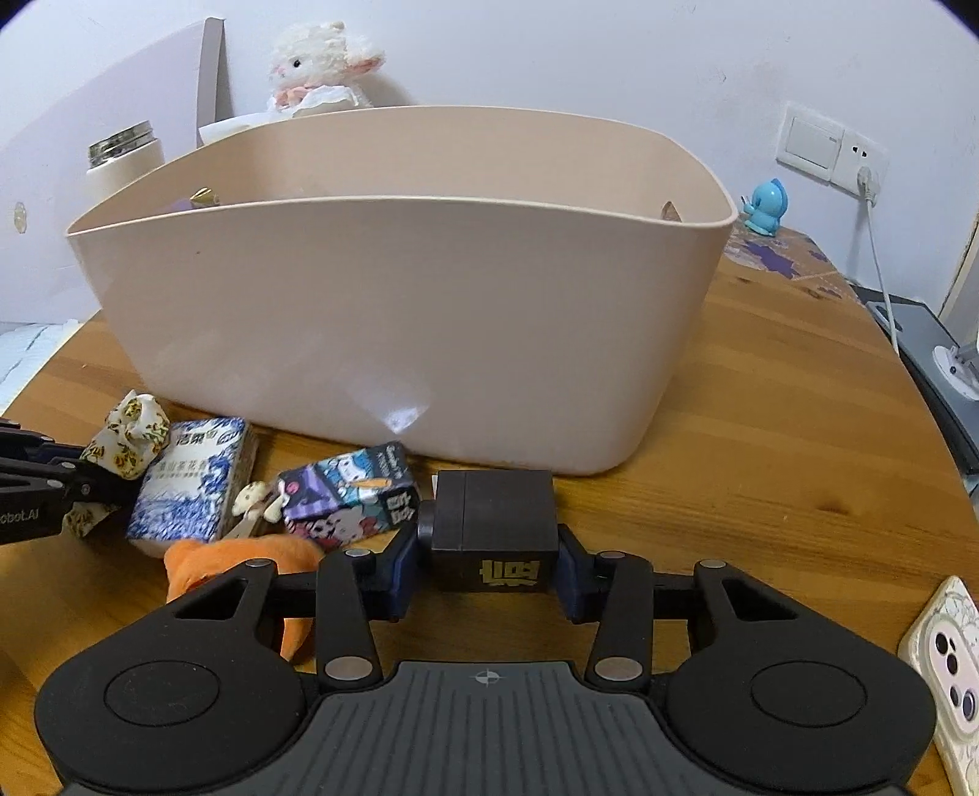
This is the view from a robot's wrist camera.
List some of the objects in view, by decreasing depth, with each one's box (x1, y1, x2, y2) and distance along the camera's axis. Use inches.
blue toy figurine: [741, 178, 788, 236], 15.7 in
white plush toy: [232, 481, 283, 524], 6.3 in
small animal figurine: [223, 481, 285, 539], 6.2 in
colorful cartoon box: [278, 441, 419, 550], 6.1 in
blue and white box: [127, 418, 257, 557], 6.1 in
orange plush toy: [164, 534, 322, 661], 4.6 in
large beige plastic bin: [68, 107, 737, 473], 4.5 in

